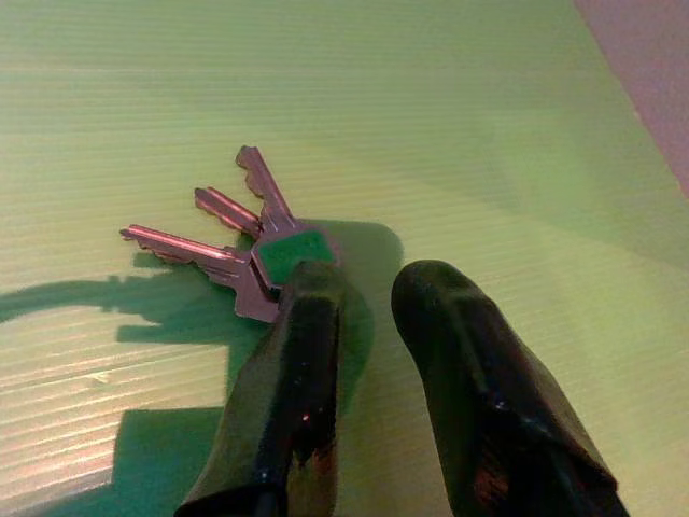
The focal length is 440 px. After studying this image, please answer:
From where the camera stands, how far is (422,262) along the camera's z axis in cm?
10.5

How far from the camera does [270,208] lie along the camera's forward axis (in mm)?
123

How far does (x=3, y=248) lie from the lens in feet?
0.344

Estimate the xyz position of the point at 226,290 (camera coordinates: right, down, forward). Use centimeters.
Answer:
(-3.1, 0.9, 11.5)

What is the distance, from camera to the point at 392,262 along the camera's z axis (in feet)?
0.448

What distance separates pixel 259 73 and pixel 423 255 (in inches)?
3.26

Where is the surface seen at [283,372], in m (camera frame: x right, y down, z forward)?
(-0.009, 0.017, 0.064)

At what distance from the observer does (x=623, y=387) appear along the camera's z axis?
0.482 feet

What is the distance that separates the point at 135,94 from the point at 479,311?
0.119 meters

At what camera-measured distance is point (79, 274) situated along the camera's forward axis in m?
0.107

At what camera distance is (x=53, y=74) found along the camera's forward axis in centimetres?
12.7

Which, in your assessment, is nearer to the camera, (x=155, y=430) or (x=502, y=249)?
(x=155, y=430)

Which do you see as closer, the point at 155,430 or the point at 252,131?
the point at 155,430

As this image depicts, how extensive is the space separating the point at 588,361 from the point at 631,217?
0.232ft

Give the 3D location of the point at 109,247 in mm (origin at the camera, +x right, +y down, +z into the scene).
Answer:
(-61, -2, 112)

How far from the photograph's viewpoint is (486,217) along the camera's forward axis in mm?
155

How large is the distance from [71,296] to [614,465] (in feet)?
0.541

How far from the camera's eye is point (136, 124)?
0.127 m

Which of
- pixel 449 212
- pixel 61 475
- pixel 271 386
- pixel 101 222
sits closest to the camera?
pixel 271 386

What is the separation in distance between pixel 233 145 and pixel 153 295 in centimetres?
5.2

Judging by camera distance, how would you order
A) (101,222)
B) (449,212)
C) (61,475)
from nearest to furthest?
(61,475) < (101,222) < (449,212)

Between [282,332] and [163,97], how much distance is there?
0.317 feet

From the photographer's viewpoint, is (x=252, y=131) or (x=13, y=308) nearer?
(x=13, y=308)
